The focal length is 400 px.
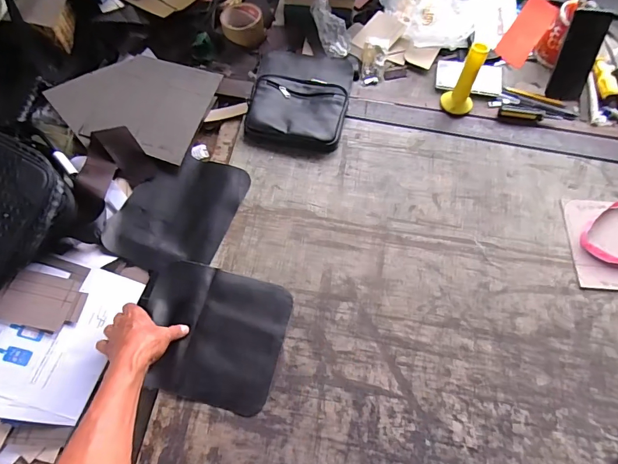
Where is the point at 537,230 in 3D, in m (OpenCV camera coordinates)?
(0.398, -0.003, 0.704)

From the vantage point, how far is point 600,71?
2.770 feet

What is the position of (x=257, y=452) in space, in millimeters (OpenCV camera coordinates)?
(-71, 301, 545)

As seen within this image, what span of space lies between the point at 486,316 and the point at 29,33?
3.347ft

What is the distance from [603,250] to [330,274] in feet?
1.524

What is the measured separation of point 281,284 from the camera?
0.644m

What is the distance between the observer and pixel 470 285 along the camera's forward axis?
2.148ft

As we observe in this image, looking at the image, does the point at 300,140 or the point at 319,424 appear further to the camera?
the point at 300,140

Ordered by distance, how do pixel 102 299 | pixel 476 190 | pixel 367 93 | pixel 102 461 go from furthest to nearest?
pixel 367 93 → pixel 476 190 → pixel 102 299 → pixel 102 461

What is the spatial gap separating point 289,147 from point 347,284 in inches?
11.55

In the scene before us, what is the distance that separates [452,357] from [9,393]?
2.136 ft

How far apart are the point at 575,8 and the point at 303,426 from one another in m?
0.888

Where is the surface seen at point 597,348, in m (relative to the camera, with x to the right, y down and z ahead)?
(0.443, 0.180, 0.623)

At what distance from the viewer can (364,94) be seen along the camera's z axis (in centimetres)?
82.6

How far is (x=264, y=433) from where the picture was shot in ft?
1.829

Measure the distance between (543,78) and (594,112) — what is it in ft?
0.395

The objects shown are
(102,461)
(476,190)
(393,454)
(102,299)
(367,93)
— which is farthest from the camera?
(367,93)

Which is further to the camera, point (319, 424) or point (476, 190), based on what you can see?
point (476, 190)

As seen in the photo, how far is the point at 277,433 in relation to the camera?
0.558m

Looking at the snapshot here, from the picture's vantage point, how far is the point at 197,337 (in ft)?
1.980

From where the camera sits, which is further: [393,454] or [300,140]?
[300,140]

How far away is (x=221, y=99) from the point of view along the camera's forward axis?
0.827m

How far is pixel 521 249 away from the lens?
26.85 inches
